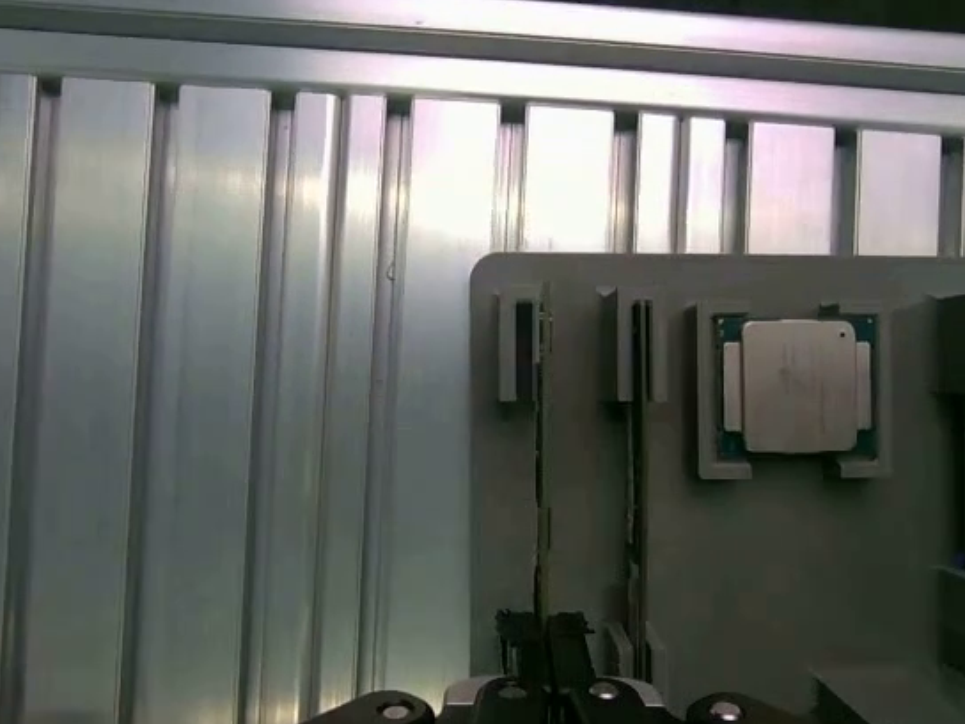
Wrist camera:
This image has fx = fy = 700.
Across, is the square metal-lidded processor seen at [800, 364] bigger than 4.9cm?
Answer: no
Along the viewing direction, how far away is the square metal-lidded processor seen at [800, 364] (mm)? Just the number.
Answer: 224
